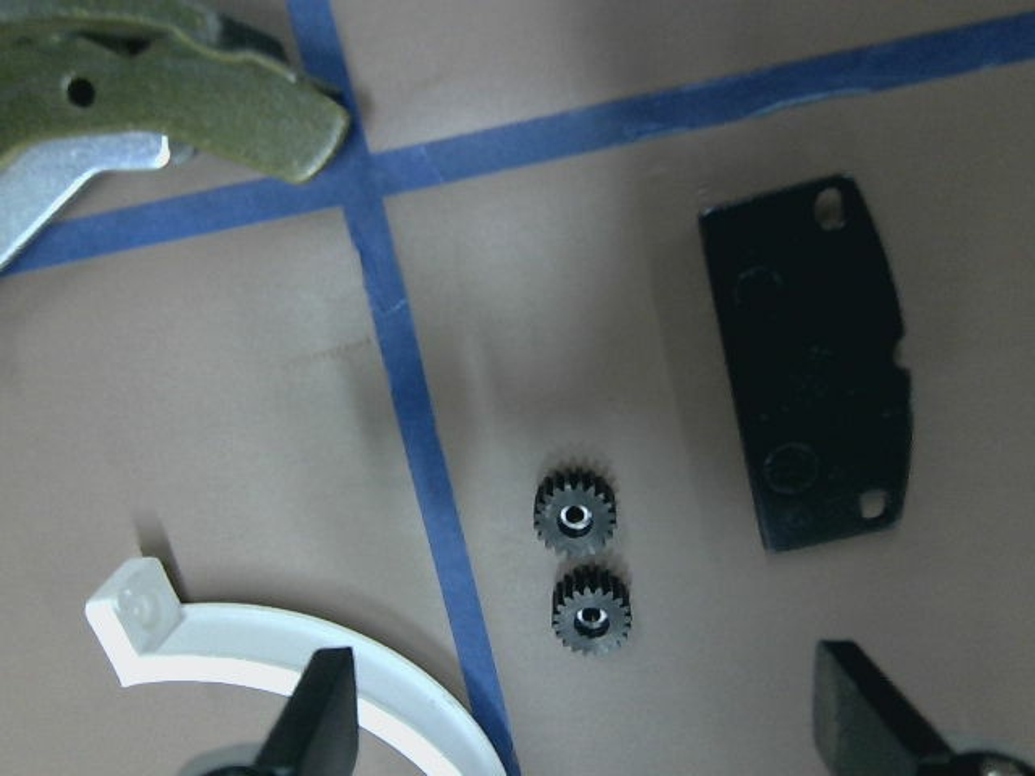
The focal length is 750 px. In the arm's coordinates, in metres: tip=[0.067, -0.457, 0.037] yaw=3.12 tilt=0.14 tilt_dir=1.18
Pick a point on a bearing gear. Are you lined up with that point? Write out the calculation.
Bearing gear: pixel (591, 597)
Where the gripper would land: (576, 556)
Error right in the picture ≈ 0.003 m
Error up in the picture ≈ -0.010 m
Picture right, in the arm's axes = (cos(yaw), sin(yaw)) = (cos(3.12), sin(3.12)) = (-1.000, 0.022)
Picture up, in the arm's axes = (-sin(yaw), cos(yaw)) = (-0.022, -1.000)
Move = error right × picture right + error up × picture up = 0.003 × (-1.000, 0.022) + (-0.010) × (-0.022, -1.000) = (-0.003, 0.010) m
Target = tip + move = (0.067, -0.457) + (-0.003, 0.010) = (0.064, -0.447) m
Distance to move = √((-0.003)² + 0.010²) = 0.010 m
Lined up (within 0.02 m)? 0.010 < 0.02, so yes
